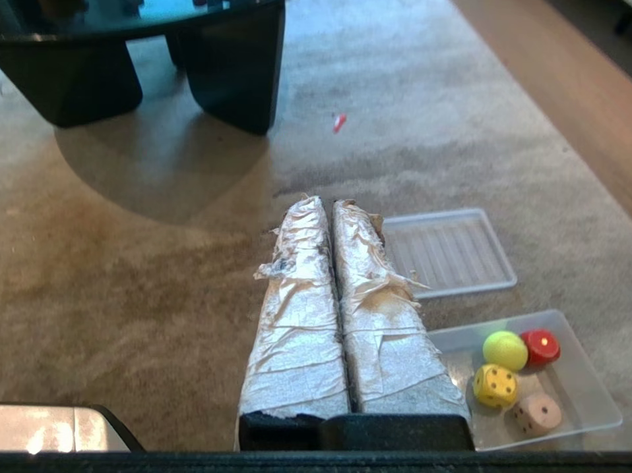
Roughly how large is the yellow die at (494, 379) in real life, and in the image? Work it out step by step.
Physical span ≈ 6.4 cm
Endpoints: (493, 406), (496, 364)
Span in pixels = √((496 − 493)² + (406 − 364)²) = 42 px
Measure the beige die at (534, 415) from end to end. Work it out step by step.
Physical span ≈ 6.3 cm
Endpoints: (518, 425), (556, 404)
Span in pixels = √((556 − 518)² + (425 − 404)²) = 43 px
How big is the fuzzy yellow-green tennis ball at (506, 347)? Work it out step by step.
Physical span ≈ 5.8 cm
Endpoints: (501, 366), (511, 332)
Span in pixels = √((511 − 501)² + (366 − 332)²) = 35 px
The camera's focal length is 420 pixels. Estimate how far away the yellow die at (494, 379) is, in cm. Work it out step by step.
Depth = focal length × physical span / span in pixels = 420 × 6.4 / 42 = 64.0 cm
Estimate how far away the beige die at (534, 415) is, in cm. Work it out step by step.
Depth = focal length × physical span / span in pixels = 420 × 6.3 / 43 = 61.5 cm
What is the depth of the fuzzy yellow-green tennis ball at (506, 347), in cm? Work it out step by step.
Depth = focal length × physical span / span in pixels = 420 × 5.8 / 35 = 69.6 cm
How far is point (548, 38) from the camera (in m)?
1.280
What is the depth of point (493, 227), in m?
0.876
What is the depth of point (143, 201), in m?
0.932
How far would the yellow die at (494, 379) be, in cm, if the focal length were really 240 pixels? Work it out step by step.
Depth = focal length × physical span / span in pixels = 240 × 6.4 / 42 = 36.6 cm
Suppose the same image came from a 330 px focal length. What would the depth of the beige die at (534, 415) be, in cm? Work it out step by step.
Depth = focal length × physical span / span in pixels = 330 × 6.3 / 43 = 48.3 cm
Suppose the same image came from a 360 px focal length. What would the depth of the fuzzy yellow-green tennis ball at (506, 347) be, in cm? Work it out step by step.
Depth = focal length × physical span / span in pixels = 360 × 5.8 / 35 = 59.7 cm
